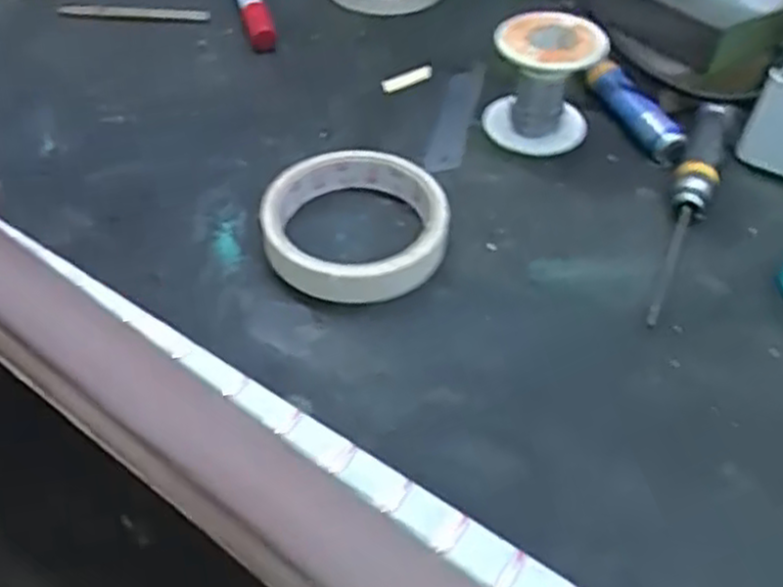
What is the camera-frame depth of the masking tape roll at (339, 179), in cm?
38.0
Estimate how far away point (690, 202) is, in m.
0.360
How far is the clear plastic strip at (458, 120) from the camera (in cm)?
44.7
